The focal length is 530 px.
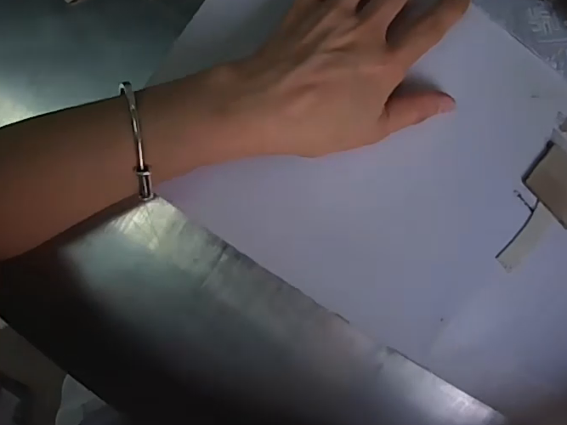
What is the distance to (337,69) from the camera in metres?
0.267

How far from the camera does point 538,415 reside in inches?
12.84

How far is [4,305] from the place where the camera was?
32.6 centimetres

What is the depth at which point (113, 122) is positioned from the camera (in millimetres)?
292

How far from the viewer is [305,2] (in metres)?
0.288

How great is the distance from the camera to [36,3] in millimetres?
325

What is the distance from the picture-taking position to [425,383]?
0.324 meters
